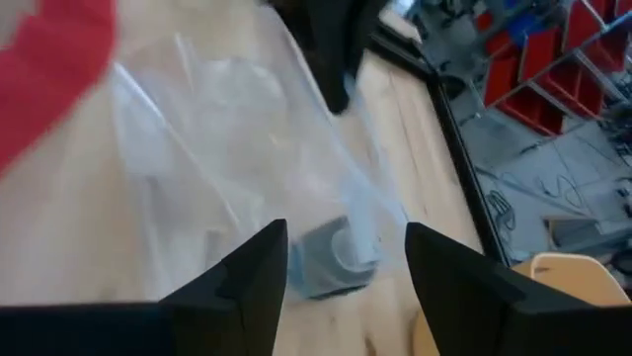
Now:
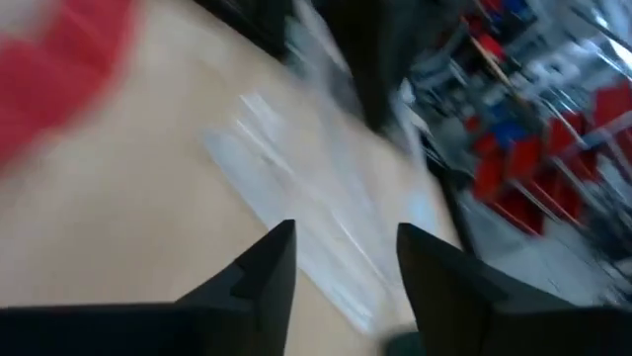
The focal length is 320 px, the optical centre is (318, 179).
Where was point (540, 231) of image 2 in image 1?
[559, 131]
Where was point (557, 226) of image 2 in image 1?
[577, 124]
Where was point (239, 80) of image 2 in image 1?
[215, 14]
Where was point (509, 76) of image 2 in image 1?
out of view
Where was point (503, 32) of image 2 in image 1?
out of view
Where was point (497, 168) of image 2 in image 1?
[511, 69]
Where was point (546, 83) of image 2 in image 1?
out of view
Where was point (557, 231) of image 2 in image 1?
[577, 130]
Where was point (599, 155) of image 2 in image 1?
[628, 40]
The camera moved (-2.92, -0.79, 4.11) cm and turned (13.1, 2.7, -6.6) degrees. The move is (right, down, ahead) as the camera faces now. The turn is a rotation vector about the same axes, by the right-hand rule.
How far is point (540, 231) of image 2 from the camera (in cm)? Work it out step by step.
In image 1: (559, 131)
Lens distortion: small
Without the rotation = (559, 131) rotated by (-13.1, -2.7, 6.6) degrees = (536, 231)
Shift in x = 536 − 540 = -4 px, too small to triangulate
Estimated depth ≈ 321.5 cm
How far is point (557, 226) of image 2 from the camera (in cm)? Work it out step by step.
In image 1: (577, 124)
Lens distortion: small
Without the rotation = (577, 124) rotated by (-13.1, -2.7, 6.6) degrees = (553, 226)
Shift in x = 553 − 557 = -4 px, too small to triangulate
Estimated depth ≈ 327.6 cm
